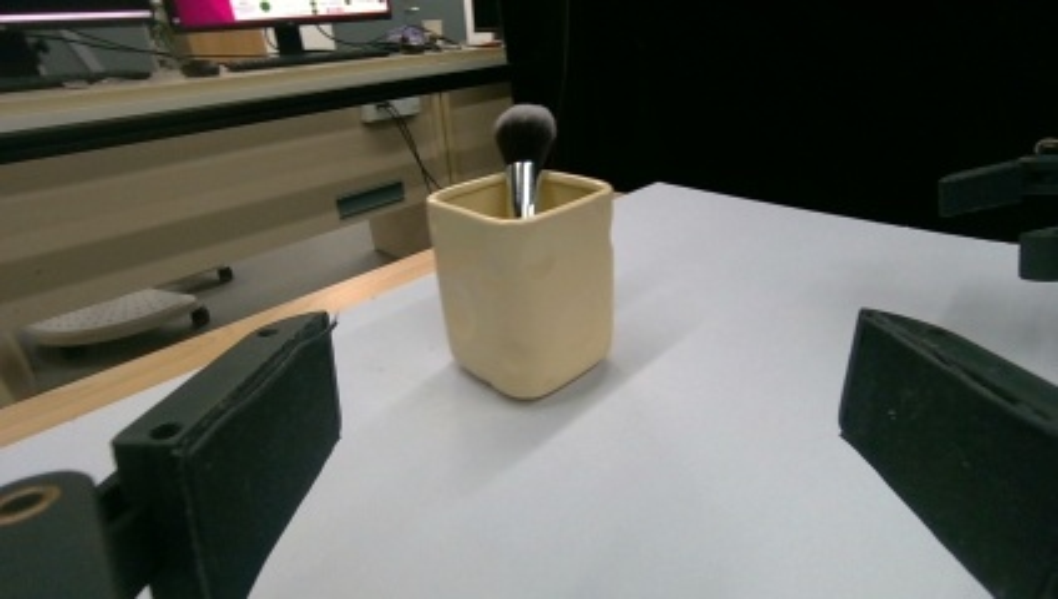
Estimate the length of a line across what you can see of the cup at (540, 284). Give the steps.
Real size ≈ 9.6 cm
Edges: (440, 284), (612, 284)
Apparent size = 612 - 440 = 172 px
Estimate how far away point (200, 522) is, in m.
0.058
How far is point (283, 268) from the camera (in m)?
2.098
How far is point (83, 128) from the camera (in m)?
0.848
